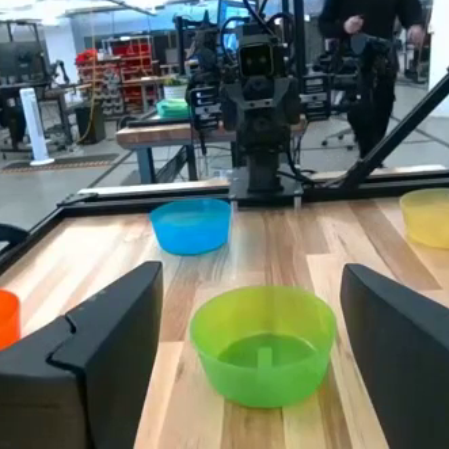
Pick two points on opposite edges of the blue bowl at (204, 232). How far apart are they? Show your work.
Physical size ≈ 10.6 cm
Edges: (153, 227), (228, 227)
Size in pixels = 228 − 153 = 75 px
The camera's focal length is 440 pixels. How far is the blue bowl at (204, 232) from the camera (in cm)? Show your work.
Distance = focal length × physical size / size in pixels = 440 × 10.6 / 75 = 62.2 cm
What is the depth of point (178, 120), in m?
2.027
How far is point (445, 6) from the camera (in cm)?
401.7
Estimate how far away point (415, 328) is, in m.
0.073
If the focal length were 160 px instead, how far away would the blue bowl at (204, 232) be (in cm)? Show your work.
Distance = focal length × physical size / size in pixels = 160 × 10.6 / 75 = 22.6 cm
